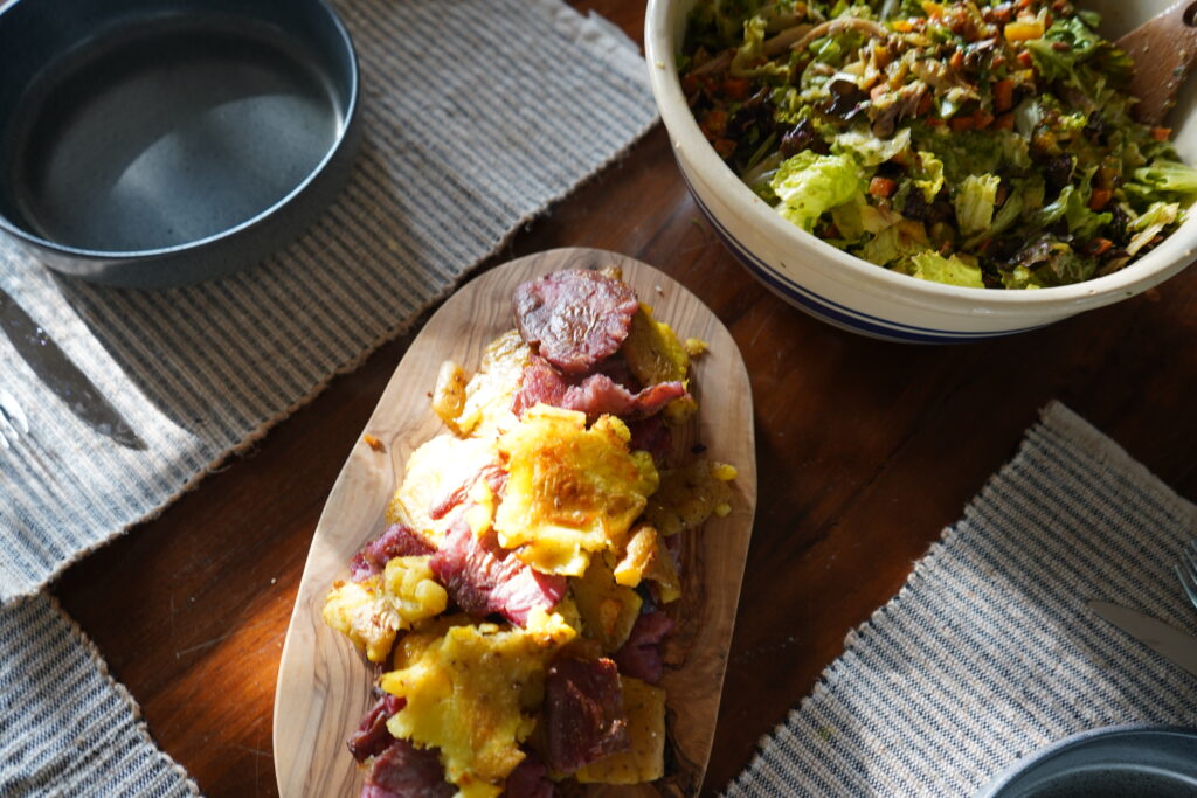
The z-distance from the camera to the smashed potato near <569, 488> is 49.4 cm.
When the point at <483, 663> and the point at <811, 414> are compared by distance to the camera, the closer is the point at <483, 663>.
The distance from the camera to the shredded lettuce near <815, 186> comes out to 52.2 cm.
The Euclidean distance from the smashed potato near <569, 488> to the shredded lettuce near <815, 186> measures 17.9 cm.
